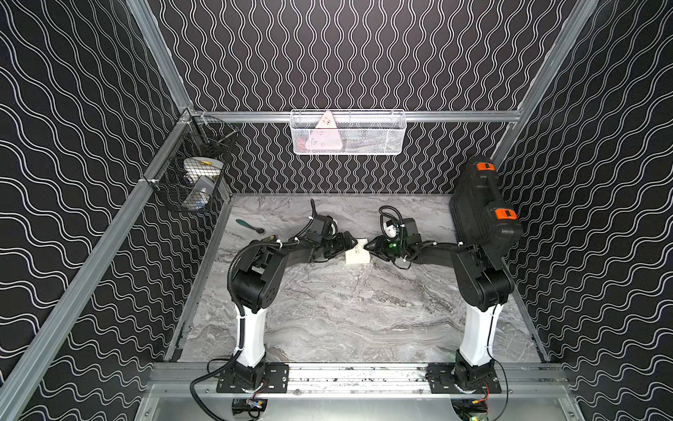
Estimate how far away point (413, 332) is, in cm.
84.6
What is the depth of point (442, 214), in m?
1.164
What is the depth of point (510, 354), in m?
0.807
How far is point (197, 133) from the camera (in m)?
0.955
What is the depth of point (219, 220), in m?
1.202
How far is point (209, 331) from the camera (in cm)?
84.8
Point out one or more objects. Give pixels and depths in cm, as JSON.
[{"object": "cream drawer jewelry box", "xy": [359, 255], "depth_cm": 99.4}, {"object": "black tool case orange latches", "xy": [484, 222], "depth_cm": 83.9}, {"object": "pink triangle card", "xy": [327, 136], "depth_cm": 87.8}, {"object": "aluminium base rail", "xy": [168, 380], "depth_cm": 77.2}]
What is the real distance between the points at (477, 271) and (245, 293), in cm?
48.8
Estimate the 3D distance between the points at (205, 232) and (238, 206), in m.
0.180
